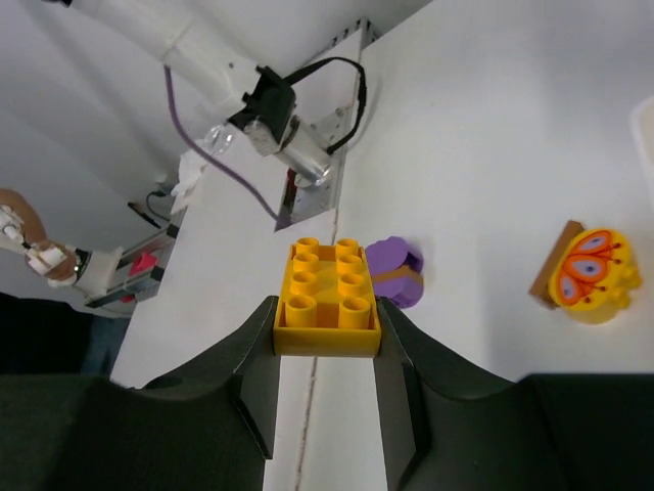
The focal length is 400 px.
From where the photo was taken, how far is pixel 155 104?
110.1cm

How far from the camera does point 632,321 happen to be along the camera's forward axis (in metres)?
0.269

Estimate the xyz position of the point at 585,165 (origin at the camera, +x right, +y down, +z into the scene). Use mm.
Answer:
(214, -73, 339)

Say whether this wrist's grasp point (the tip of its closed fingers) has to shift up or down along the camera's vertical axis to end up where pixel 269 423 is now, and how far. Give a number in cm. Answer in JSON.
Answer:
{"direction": "down", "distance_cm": 2.5}

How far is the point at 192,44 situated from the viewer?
0.449m

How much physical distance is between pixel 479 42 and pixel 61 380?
0.581m

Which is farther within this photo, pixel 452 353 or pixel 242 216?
pixel 242 216

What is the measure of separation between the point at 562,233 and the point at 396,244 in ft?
0.504

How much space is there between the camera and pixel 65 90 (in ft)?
3.571

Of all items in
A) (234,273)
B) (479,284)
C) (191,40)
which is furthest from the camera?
(234,273)

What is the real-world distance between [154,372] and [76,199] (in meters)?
1.125

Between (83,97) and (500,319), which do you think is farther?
(83,97)

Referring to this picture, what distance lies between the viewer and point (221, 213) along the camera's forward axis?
2.679ft

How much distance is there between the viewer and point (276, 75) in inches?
20.30

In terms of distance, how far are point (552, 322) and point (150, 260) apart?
875mm

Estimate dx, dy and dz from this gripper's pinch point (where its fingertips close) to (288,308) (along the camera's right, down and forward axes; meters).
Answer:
(-0.011, -0.004, -0.026)

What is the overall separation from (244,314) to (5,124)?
46.02 inches

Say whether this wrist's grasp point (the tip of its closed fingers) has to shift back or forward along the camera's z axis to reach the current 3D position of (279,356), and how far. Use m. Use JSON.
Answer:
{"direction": "back", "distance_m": 0.024}

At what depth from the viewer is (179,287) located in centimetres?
80.0

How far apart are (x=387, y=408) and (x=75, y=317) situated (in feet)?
3.899

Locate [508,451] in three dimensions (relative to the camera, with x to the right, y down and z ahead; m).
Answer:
(0.019, 0.021, 0.042)

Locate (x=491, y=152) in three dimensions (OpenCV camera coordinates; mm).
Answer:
(162, -101, 415)

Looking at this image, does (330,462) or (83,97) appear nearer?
(330,462)

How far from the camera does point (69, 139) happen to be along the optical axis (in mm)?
1258

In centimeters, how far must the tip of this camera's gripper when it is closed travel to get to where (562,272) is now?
21.3

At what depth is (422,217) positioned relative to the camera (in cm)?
44.2

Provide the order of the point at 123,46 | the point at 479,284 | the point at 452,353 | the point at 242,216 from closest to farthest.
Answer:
the point at 452,353 < the point at 479,284 < the point at 242,216 < the point at 123,46
